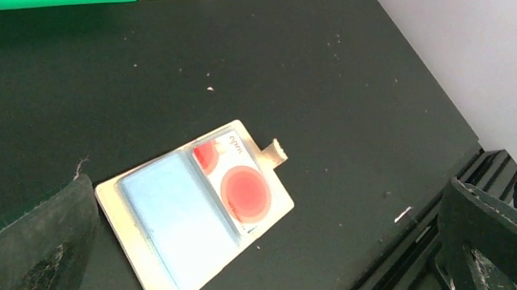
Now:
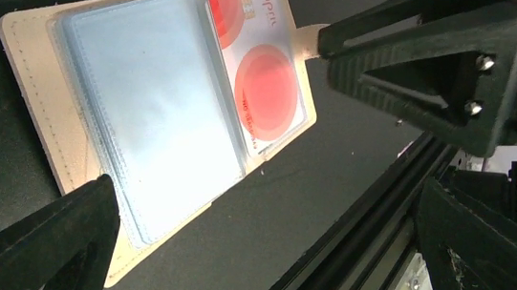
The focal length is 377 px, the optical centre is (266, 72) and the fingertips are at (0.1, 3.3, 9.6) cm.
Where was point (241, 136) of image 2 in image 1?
[232, 224]
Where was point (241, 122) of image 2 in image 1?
[230, 215]
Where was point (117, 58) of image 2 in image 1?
[148, 194]
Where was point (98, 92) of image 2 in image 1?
[142, 213]
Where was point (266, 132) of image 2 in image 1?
[250, 218]
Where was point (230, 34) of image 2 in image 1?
[211, 166]
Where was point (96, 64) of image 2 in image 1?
[138, 199]
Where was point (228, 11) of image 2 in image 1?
[207, 154]
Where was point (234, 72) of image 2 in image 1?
[218, 186]
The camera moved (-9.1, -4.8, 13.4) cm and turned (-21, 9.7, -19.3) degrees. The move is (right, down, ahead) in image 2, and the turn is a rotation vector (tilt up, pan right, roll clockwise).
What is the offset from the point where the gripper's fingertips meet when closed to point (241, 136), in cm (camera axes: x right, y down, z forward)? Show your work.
Same point in image 1: (232, 224)
Lens distortion: small
Without the rotation = (232, 224) rotated by (21, -9.7, 19.3) degrees = (146, 54)
Shift in x = 146 - 241 = -95 px
Pixels from centre = 146 - 266 = -120 px
Depth = (focal length * move right - pixels from centre * move ahead) / shift = (377 * (-9.1) - (-120) * 13.4) / (-95) = (-3430.7 - (-1608)) / (-95) = -1822.7 / (-95) = 19.2 cm
Right of the camera = (x - centre x) * depth / focal length = (241 - 266) * 19.2 / 377 = -1.3 cm
Down from the camera = (y - centre y) * depth / focal length = (136 - 72) * 19.2 / 377 = 3.3 cm
Offset = (right, down, depth) - fingertips = (-1.3, 3.3, 19.2) - (0.1, 3.3, 9.6) = (-1.4, 0.0, 9.6) cm
Would the fingertips close on that exact spot? no
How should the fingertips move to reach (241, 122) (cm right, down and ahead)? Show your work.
Same point in image 1: (230, 215)
Lens distortion: small
Without the rotation = (230, 215) rotated by (21, -9.7, 19.3) degrees = (147, 45)
Shift in x = 147 - 241 = -94 px
Pixels from centre = 147 - 266 = -119 px
Depth = (focal length * move right - pixels from centre * move ahead) / shift = (377 * (-9.1) - (-119) * 13.4) / (-94) = (-3430.7 - (-1594.6)) / (-94) = -1836.1 / (-94) = 19.5 cm
Right of the camera = (x - centre x) * depth / focal length = (241 - 266) * 19.5 / 377 = -1.3 cm
Down from the camera = (y - centre y) * depth / focal length = (122 - 72) * 19.5 / 377 = 2.6 cm
Offset = (right, down, depth) - fingertips = (-1.3, 2.6, 19.5) - (0.1, 3.3, 9.6) = (-1.4, -0.7, 9.9) cm
Would the fingertips close on that exact spot? no
